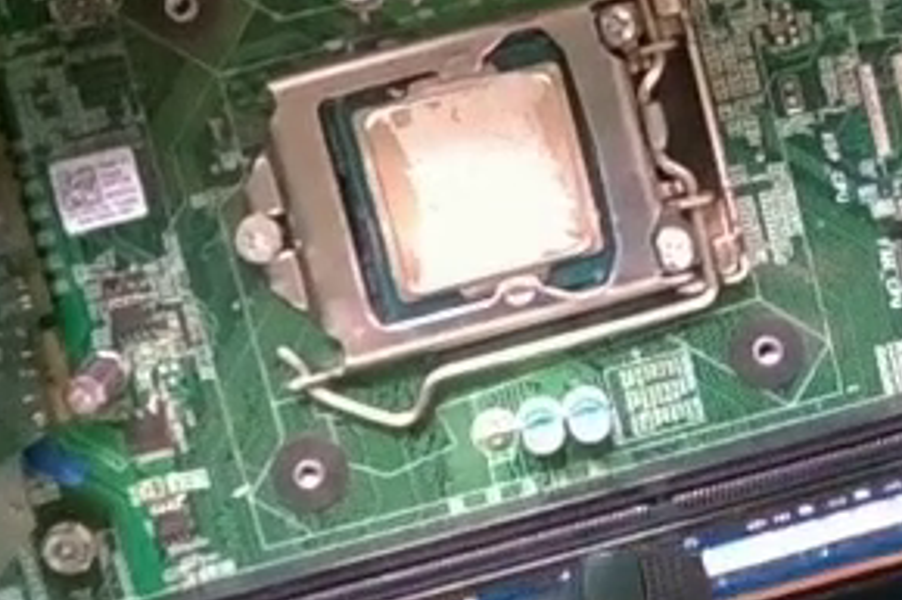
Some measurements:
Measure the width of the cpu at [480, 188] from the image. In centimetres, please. 3.3
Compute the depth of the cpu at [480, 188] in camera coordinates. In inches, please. 7.4
